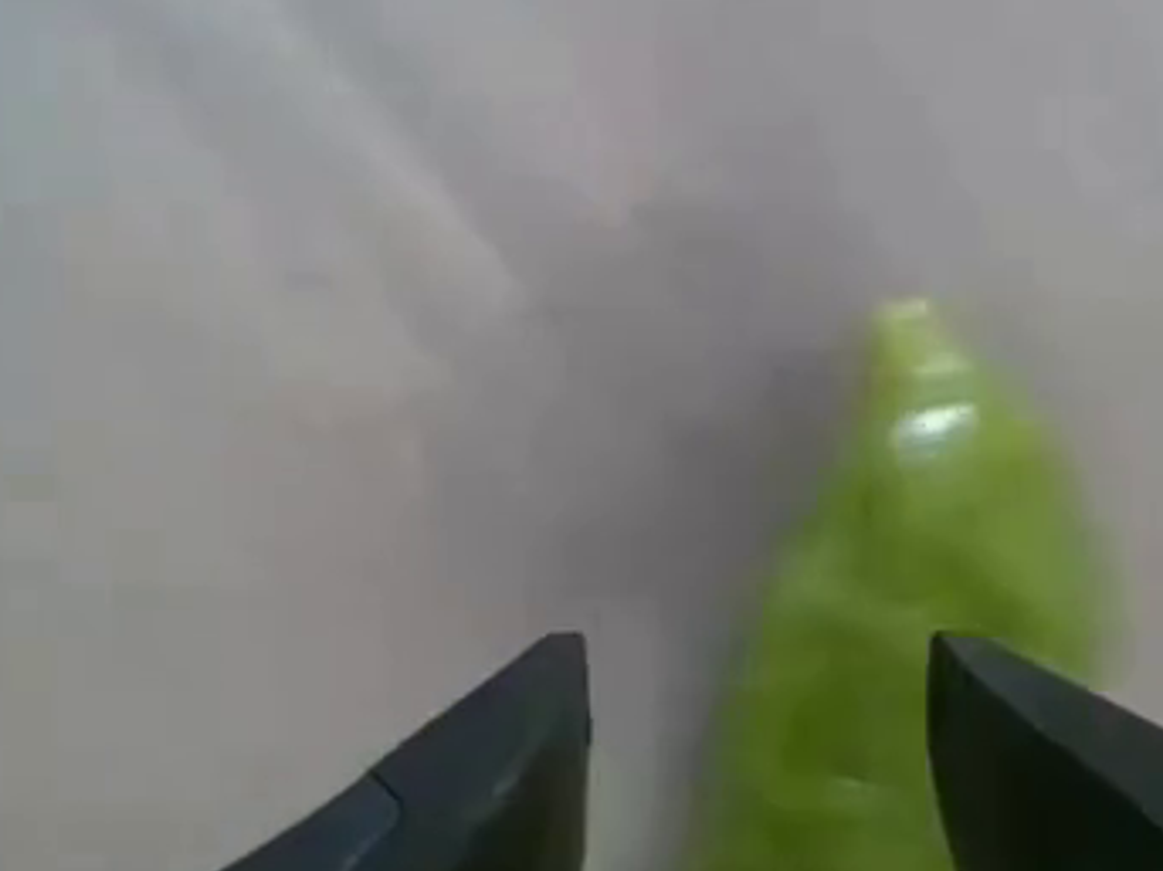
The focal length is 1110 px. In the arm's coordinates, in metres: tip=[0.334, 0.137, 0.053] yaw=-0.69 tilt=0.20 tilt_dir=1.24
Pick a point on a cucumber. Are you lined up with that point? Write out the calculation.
Cucumber: pixel (876, 710)
Going straight down, the gripper lands at: (769, 542)
Error right in the picture ≈ 0.016 m
Error up in the picture ≈ -0.022 m
Picture right, in the arm's axes = (cos(yaw), sin(yaw)) = (cos(-0.69), sin(-0.69)) = (0.771, -0.637)
Picture up, in the arm's axes = (-sin(yaw), cos(yaw)) = (0.637, 0.771)
Move = error right * picture right + error up * picture up = 0.016 * (0.771, -0.637) + (-0.022) * (0.637, 0.771) = (-0.002, -0.027) m
Goal = tip + move = (0.334, 0.137) + (-0.002, -0.027) = (0.332, 0.110) m
Length of the move = sqrt((-0.002)^2 + (-0.027)^2) = 0.027 m
Lined up (within 0.02 m)? 0.027 >= 0.02, so no
